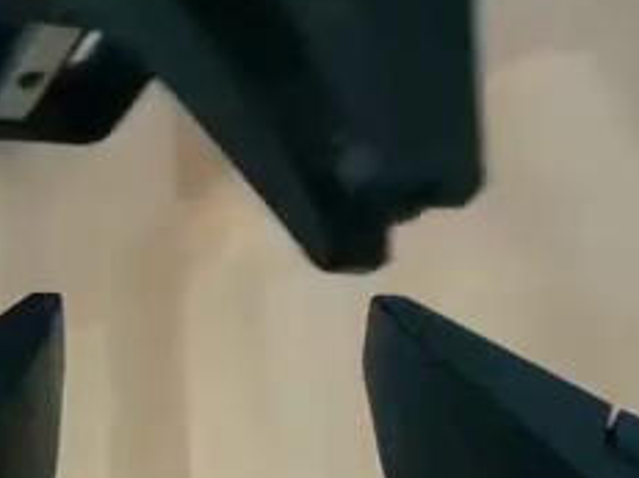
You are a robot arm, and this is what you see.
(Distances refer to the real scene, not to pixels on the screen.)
So how far is pixel (230, 48) from pixel (380, 205)? Tell me briefly. -> That's roughly 3.2 centimetres.
So how far is pixel (289, 9) from pixel (493, 139)? Tell me briefly. -> That's roughly 35.8 centimetres.
So how far is pixel (120, 92) from pixel (244, 150)? Tell me briefly. -> That's roughly 10.3 centimetres.
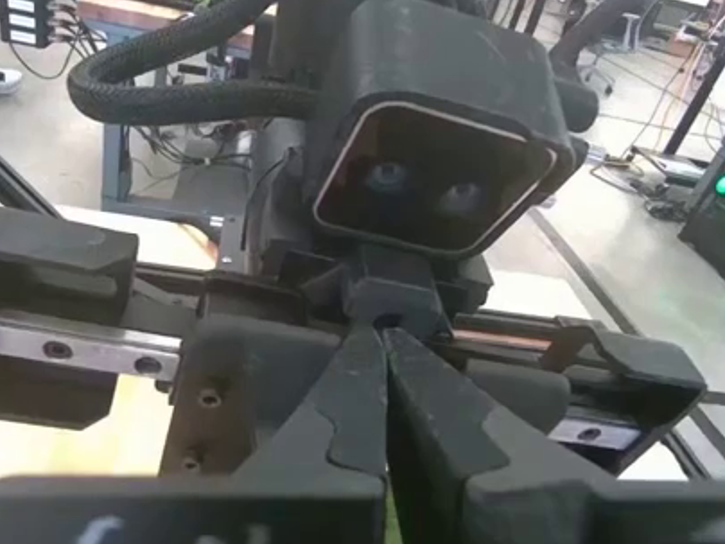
So how far is pixel (472, 101) from pixel (659, 234)? Tell me briefly. -> That's roughly 369.4 centimetres.
So how far is pixel (593, 210) from pixel (323, 6)? Tell me briefly. -> That's roughly 356.9 centimetres.
So how far is pixel (29, 20) from pixel (706, 194)? Tell me briefly. -> That's roughly 332.3 centimetres.
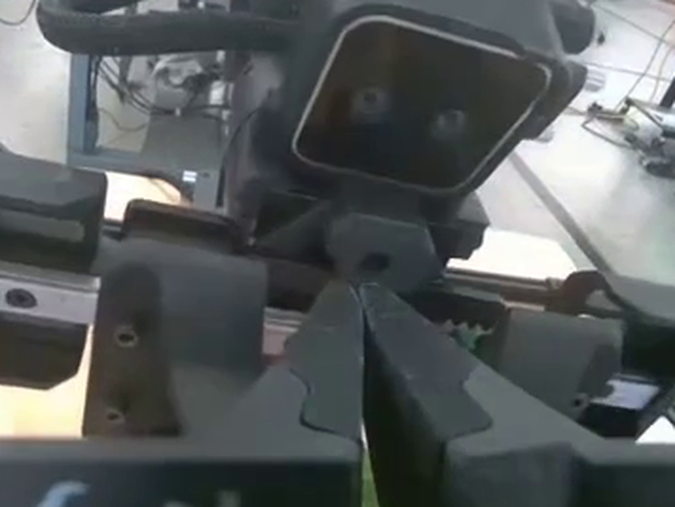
So how far is pixel (258, 405) from pixel (490, 139)? Tell me briefly. -> That's roughly 9.0 centimetres.
So how far is pixel (281, 145) from pixel (317, 399)? Tell me briefly. -> That's roughly 8.0 centimetres.
So how far is pixel (672, 152) from pixel (603, 168)? Tell me briefly. -> That's roughly 48.7 centimetres.
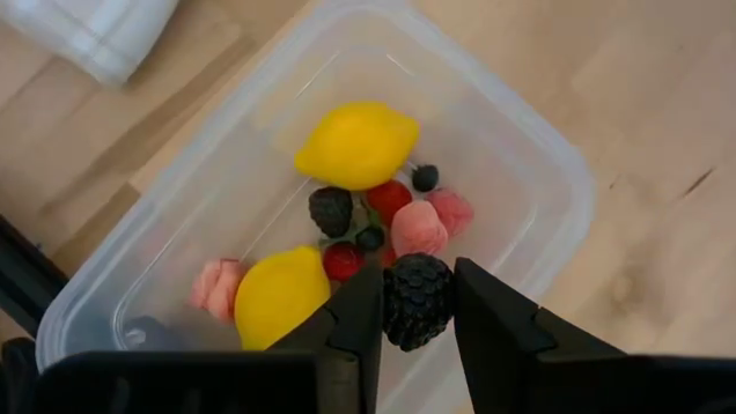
So how far is pixel (596, 68) from pixel (392, 307)? Tell me briefly. -> That's roughly 21.7 centimetres.
So how far is pixel (82, 222) from pixel (204, 305)? Tell me briefly. -> That's roughly 8.8 centimetres.
So how far is pixel (426, 133) from pixel (162, 288)? Tell me briefly. -> That's roughly 17.0 centimetres.
